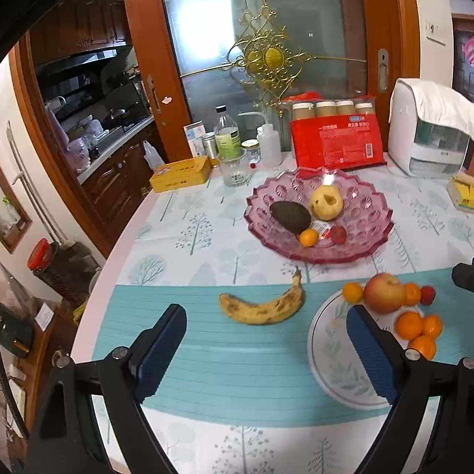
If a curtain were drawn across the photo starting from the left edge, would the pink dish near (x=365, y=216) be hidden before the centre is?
no
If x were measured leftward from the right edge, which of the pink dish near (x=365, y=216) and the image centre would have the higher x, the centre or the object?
the centre
